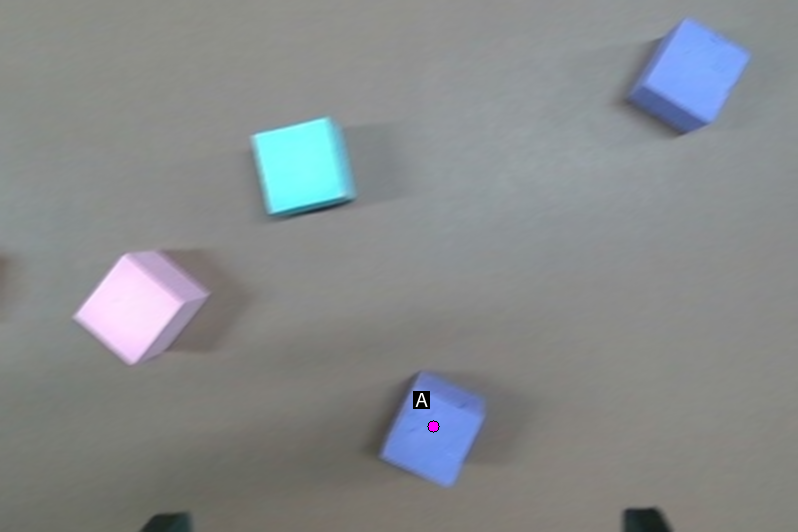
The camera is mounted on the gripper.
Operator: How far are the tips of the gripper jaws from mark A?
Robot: 16 inches
